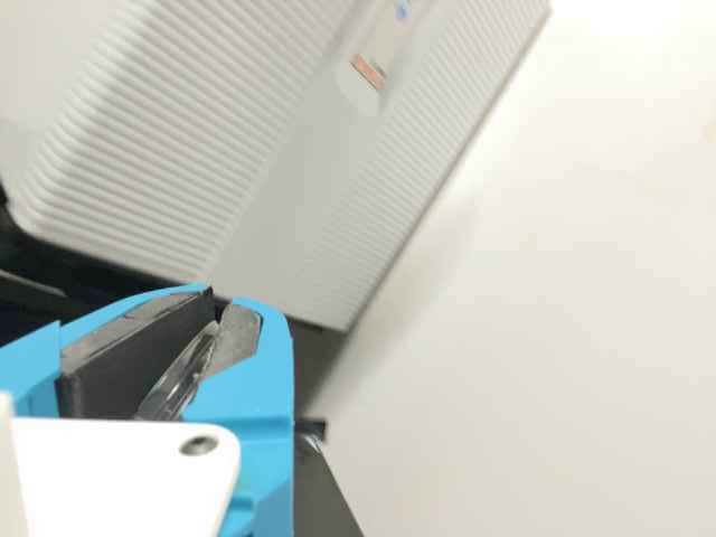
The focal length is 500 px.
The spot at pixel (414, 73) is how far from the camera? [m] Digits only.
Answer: 0.439
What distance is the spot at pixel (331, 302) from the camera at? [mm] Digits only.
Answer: 524
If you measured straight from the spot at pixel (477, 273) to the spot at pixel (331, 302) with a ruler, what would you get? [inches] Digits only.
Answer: 5.9
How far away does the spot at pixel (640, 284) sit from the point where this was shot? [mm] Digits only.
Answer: 373
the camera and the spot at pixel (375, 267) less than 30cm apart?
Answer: nope
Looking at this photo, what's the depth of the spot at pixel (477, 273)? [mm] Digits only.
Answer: 480
